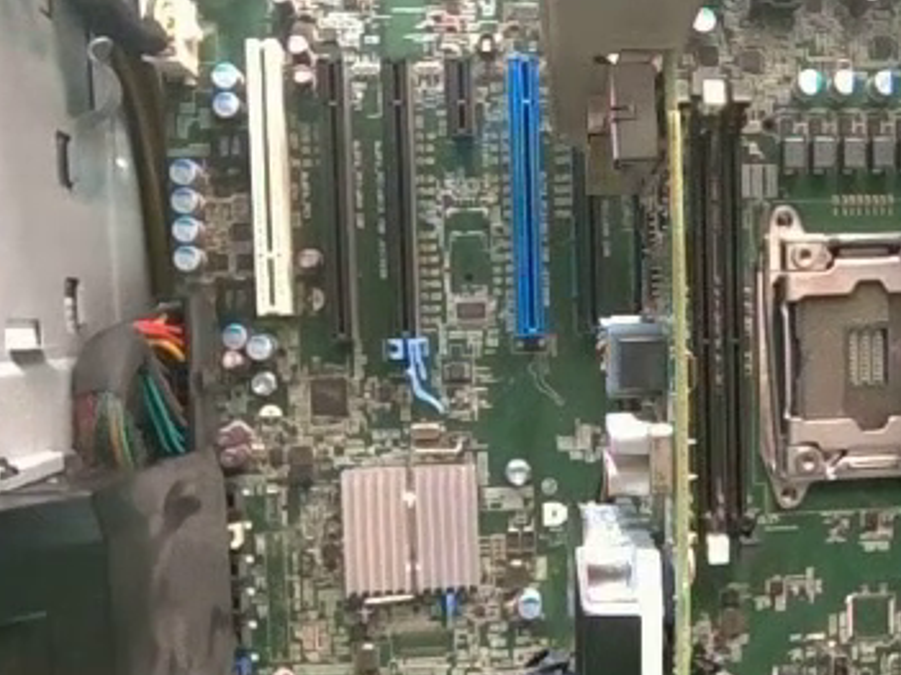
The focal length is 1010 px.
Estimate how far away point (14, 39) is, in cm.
23.9
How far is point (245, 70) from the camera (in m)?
0.33
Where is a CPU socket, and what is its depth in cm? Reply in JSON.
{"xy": [863, 314], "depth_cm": 34.7}
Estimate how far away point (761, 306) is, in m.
0.34
